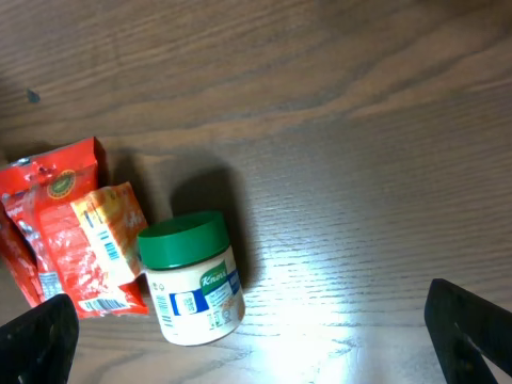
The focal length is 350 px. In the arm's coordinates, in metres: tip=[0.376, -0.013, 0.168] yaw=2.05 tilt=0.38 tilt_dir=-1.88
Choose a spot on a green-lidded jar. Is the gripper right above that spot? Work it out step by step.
Green-lidded jar: pixel (185, 244)
Going straight down, the gripper lands at: (307, 199)
Error right in the image ≈ -0.074 m
Error up in the image ≈ -0.025 m
Image right, in the arm's axes = (cos(yaw), sin(yaw)) = (cos(2.05), sin(2.05)) = (-0.461, 0.887)
Image up, in the arm's axes = (-sin(yaw), cos(yaw)) = (-0.887, -0.461)
Move = error right · image right + error up · image up = -0.074 · (-0.461, 0.887) + (-0.025) · (-0.887, -0.461) = (0.056, -0.054) m
Goal = tip + move = (0.376, -0.013) + (0.056, -0.054) = (0.432, -0.067) m
Length of the move = √(0.056² + (-0.054)²) = 0.078 m
Lined up (within 0.02 m)? 0.078 ≥ 0.02, so no
